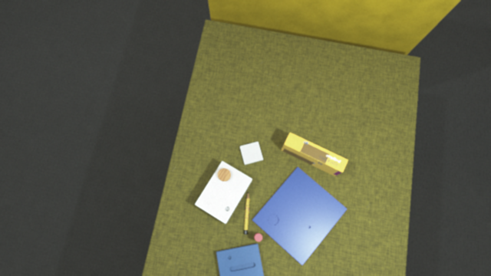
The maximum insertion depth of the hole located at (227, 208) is 0.6 inches.
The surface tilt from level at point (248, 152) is 0°.
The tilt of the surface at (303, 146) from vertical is 90°.
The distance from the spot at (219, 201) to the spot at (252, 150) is 7.4 inches.
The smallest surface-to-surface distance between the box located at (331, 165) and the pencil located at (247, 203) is 6.3 inches.
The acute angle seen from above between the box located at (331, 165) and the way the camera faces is 67°.
